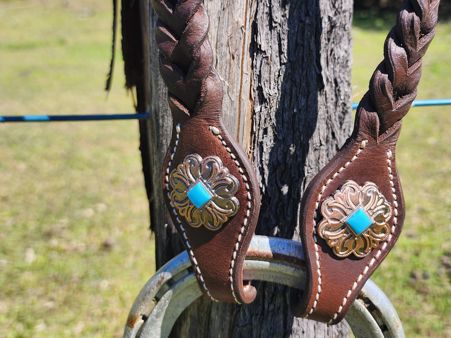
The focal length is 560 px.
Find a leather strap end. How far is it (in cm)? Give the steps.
Pixel: (211, 203)
Edges: (195, 115), (230, 302)
Span in the image = √((230 − 195)² + (302 − 115)²) = 190 px
Real span ≈ 8.3 cm
Distance = focal length × real span / span in the image = 560 × 8.3 / 190 = 24.5 cm
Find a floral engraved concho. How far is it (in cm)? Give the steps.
Pixel: (355, 219)
Edges: (335, 255), (374, 184)
Span in the image = √((374 − 335)² + (255 − 184)²) = 81 px
Real span ≈ 3.5 cm
Distance = focal length × real span / span in the image = 560 × 3.5 / 81 = 24.2 cm
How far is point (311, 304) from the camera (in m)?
0.245
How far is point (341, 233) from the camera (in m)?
0.245
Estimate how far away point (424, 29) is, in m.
0.239
